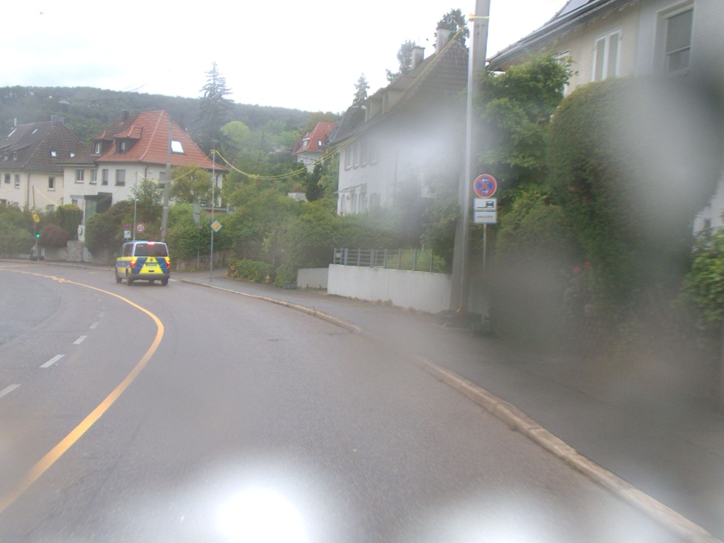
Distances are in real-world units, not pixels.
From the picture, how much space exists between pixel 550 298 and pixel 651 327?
316 centimetres

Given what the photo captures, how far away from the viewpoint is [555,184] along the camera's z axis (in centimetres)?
1147

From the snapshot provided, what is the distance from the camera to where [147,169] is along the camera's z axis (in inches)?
2697

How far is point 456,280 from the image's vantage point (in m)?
17.0

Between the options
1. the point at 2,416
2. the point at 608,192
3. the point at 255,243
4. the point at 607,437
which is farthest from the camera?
the point at 255,243

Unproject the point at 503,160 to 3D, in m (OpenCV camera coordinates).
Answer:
(2.78, -2.09, 15.85)

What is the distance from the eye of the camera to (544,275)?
536 inches

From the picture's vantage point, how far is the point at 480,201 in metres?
15.1

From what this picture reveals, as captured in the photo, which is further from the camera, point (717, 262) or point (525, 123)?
point (525, 123)

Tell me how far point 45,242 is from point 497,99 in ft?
199

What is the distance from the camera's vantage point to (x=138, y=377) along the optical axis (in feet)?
33.7

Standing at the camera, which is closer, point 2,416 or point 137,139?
point 2,416

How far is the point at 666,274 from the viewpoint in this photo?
10.1 m

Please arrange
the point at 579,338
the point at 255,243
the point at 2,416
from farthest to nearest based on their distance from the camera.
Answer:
the point at 255,243 → the point at 579,338 → the point at 2,416

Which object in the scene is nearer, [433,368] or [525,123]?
[433,368]

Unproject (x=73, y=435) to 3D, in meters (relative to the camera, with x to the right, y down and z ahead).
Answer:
(-2.47, 1.34, 6.82)

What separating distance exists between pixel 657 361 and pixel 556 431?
3.40 metres

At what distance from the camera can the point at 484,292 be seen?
55.3ft

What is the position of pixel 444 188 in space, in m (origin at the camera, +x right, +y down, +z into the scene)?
(1.81, -1.75, 17.61)

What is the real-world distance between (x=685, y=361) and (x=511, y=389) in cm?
233

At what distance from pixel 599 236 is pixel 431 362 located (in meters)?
2.80

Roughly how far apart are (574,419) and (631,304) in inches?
157

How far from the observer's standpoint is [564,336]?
517 inches
